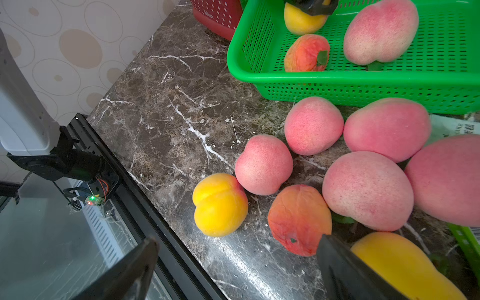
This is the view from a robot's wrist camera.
Camera distance of the basket @ 434,75, in m? Tell me briefly. 0.157 meters.
width check, the round yellow matte-skinned peach @ 220,201 vs 0.052 meters: is it wider
Return a boolean. True
Range to the round yellow matte-skinned peach @ 220,201, in m? Tell me briefly. 0.218 meters.
distance from the round yellow matte-skinned peach @ 220,201 to the basket @ 434,75, in m? Tell me briefly. Approximately 0.251 meters.
